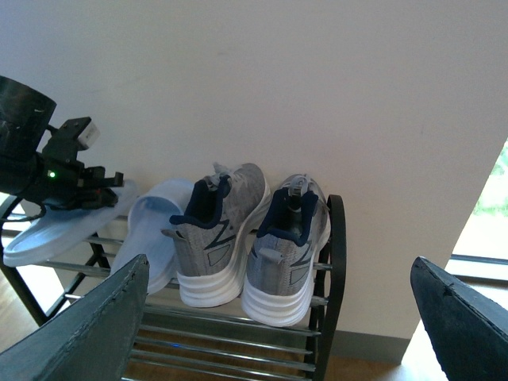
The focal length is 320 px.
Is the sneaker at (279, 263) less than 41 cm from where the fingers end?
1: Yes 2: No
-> 1
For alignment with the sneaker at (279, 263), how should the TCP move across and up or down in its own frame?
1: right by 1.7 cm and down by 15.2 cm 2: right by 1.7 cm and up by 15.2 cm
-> 1
